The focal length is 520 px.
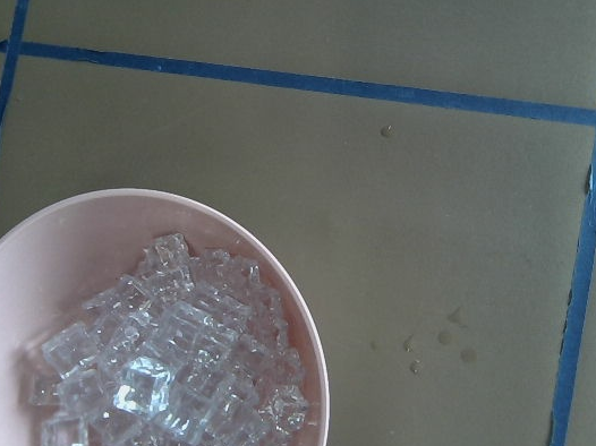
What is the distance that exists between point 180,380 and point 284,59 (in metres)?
0.214

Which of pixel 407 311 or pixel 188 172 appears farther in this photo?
pixel 188 172

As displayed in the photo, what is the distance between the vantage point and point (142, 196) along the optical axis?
258 mm

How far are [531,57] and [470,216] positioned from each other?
0.351 feet

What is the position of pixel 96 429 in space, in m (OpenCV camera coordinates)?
(-0.119, 0.123, 0.308)

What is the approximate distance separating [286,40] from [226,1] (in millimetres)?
51

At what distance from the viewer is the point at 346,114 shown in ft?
1.125

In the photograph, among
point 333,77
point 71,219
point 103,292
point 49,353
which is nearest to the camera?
point 71,219

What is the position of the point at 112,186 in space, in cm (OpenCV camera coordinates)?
(-12.8, -2.5, 36.2)

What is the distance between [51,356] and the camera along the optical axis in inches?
11.79

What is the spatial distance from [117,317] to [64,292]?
0.126 feet

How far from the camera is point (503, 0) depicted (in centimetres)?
33.4

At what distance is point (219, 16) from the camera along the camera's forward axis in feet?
1.181

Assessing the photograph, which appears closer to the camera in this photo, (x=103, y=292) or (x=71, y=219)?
(x=71, y=219)

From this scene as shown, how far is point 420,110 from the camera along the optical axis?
0.336 m

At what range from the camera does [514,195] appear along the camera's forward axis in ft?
1.064

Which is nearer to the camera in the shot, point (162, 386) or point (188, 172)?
point (162, 386)

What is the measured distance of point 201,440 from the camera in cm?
29.3

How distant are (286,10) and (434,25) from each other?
0.321 feet

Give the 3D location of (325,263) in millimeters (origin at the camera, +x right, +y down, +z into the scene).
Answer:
(18, 26, 338)

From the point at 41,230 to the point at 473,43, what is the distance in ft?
0.915

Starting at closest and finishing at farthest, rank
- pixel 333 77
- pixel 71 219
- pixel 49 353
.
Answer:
1. pixel 71 219
2. pixel 49 353
3. pixel 333 77

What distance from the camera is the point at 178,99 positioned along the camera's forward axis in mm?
360
